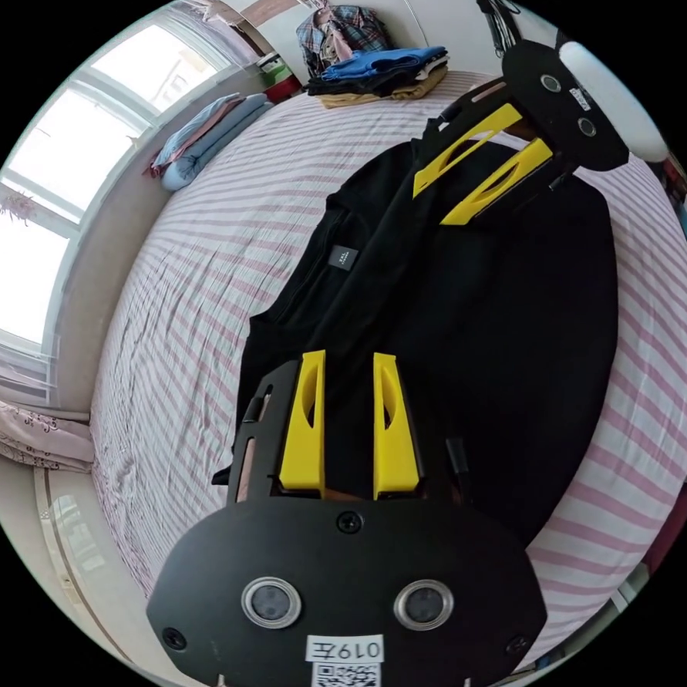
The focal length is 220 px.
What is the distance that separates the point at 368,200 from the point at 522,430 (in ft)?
0.967

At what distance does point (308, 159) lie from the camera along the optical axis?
0.337m

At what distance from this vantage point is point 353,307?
0.665 feet

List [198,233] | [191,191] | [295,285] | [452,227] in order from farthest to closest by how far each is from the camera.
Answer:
[191,191] → [198,233] → [295,285] → [452,227]

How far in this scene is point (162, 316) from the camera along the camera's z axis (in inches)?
16.04

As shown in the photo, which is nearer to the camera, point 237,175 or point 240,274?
point 240,274

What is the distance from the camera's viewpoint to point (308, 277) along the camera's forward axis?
244 mm

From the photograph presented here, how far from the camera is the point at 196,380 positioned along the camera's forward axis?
31.0 centimetres

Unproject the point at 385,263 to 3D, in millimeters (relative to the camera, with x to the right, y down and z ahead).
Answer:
(41, -79, 203)

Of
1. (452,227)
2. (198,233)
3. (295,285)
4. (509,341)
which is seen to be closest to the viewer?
(509,341)

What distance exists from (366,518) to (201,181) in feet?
3.402

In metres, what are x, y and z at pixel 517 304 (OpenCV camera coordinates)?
(0.154, -0.036, 0.154)

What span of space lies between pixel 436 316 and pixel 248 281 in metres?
0.258

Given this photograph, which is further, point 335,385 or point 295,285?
point 295,285

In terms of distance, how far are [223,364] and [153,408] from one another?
0.279 m

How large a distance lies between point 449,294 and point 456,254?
0.044 m

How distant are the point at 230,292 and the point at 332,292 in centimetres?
18.9

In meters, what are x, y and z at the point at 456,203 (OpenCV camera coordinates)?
(0.124, -0.155, 0.192)

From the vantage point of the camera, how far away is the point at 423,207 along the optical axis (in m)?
0.202

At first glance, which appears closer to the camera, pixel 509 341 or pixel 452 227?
pixel 509 341

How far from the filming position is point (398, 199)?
0.697 ft

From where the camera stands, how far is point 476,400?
5.98 inches

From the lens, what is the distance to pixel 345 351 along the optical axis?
7.87 inches
